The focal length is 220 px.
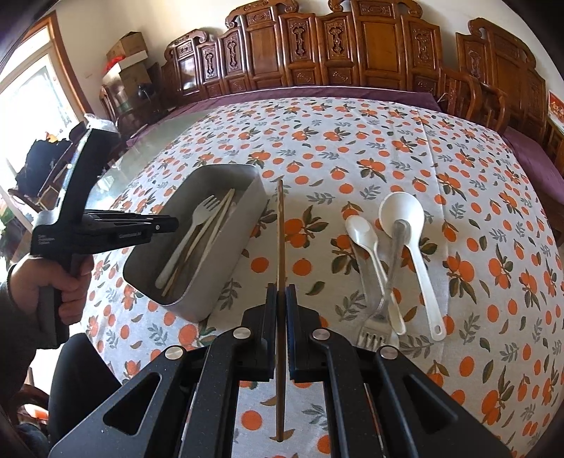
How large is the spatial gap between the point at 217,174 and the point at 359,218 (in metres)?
0.221

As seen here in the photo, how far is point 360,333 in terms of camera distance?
0.591ft

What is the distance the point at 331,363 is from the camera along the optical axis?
0.061 meters

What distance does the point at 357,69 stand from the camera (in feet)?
2.869

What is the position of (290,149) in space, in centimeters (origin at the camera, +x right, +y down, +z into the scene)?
(1.8, -16.9, 39.0)

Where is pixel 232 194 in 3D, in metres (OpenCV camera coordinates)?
(-0.076, -0.068, 0.329)

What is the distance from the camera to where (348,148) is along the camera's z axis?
1.172 ft

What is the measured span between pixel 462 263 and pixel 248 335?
0.255 metres

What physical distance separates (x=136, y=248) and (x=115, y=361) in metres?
0.168

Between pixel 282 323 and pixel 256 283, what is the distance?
0.448 ft

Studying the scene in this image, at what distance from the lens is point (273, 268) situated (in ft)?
0.799

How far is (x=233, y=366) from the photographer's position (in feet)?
0.200

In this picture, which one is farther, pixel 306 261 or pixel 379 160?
pixel 379 160

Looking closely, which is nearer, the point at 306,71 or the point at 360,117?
the point at 360,117

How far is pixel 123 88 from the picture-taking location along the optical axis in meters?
1.154

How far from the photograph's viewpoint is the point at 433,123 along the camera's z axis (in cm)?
38.5

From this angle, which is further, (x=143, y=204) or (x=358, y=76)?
(x=358, y=76)
